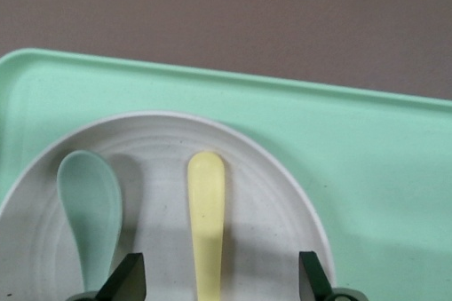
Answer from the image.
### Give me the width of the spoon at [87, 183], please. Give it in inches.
1.2 inches

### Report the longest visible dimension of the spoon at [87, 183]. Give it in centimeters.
7.3 centimeters

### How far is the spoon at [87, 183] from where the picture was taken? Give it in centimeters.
19.9 centimeters

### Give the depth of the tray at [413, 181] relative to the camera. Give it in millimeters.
202 millimeters

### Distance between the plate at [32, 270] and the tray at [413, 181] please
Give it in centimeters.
23.7 centimeters

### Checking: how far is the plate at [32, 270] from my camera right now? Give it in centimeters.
20.9 centimeters

